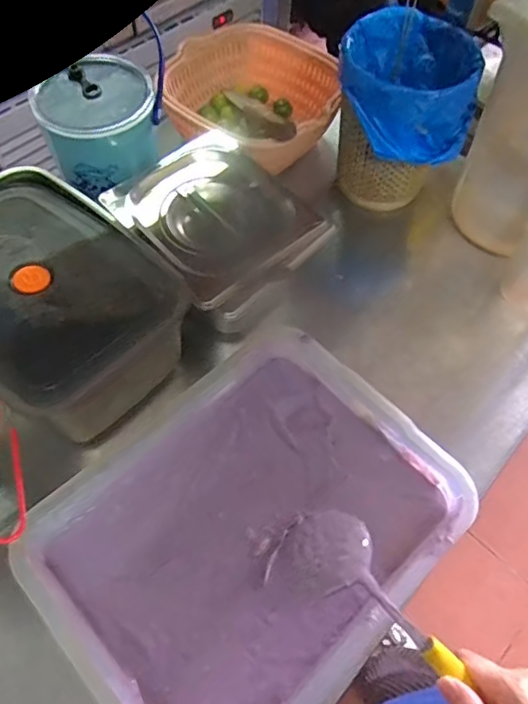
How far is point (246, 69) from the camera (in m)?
0.666
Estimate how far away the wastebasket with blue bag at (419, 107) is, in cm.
63.8
